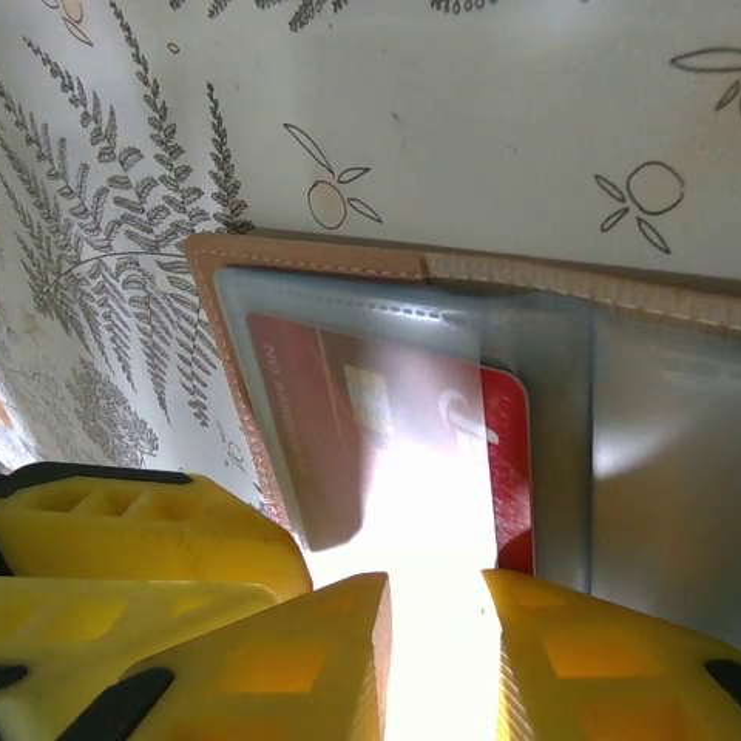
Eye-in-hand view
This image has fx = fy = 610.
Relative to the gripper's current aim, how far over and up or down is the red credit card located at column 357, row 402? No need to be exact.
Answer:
left: 1 in / up: 1 in
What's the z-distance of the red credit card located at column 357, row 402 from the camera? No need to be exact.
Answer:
4 in
